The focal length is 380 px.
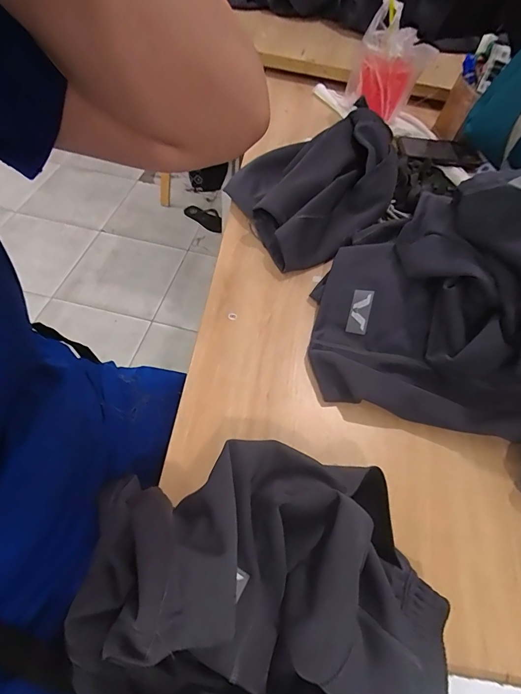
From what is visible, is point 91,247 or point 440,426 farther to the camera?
point 91,247

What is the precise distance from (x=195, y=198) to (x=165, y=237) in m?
0.287

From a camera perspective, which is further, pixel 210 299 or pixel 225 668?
pixel 210 299

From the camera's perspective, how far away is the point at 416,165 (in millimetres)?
672

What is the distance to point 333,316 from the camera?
50.0 cm

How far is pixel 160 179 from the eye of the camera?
5.916 feet

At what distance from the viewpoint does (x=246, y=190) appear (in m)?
0.617

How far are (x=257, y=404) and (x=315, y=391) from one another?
72 millimetres

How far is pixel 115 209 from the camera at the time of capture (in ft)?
5.841

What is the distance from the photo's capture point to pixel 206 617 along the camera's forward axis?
239 mm

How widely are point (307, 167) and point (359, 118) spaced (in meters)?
0.124

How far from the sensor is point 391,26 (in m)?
0.688

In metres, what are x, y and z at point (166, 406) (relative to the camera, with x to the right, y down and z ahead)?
(-0.113, 0.072, 0.453)

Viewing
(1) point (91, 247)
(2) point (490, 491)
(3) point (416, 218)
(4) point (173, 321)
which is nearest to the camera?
(2) point (490, 491)

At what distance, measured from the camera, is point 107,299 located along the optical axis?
4.746 feet

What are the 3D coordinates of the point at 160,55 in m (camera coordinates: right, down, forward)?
(-0.044, -0.127, 0.163)

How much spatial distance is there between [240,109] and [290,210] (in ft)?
1.287

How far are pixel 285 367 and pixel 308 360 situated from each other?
0.030 meters

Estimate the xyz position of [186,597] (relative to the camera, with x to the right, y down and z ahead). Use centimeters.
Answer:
(-4.8, 16.1, 24.0)

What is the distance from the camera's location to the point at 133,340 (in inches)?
53.79

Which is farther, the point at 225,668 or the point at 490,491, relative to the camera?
the point at 490,491

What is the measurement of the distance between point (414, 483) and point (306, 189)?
0.460 meters

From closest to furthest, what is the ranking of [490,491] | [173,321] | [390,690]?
[390,690], [490,491], [173,321]
